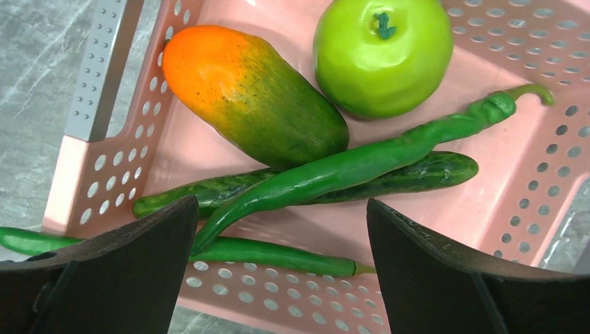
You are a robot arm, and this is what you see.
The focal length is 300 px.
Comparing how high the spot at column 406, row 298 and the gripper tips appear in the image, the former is lower.
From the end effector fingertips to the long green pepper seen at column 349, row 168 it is 4 cm.
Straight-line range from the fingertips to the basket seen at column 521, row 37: 17 cm.
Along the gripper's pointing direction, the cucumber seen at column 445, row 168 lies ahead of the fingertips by 5 cm.
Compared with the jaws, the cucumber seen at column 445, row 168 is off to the right.
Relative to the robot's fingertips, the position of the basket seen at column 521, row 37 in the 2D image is higher.
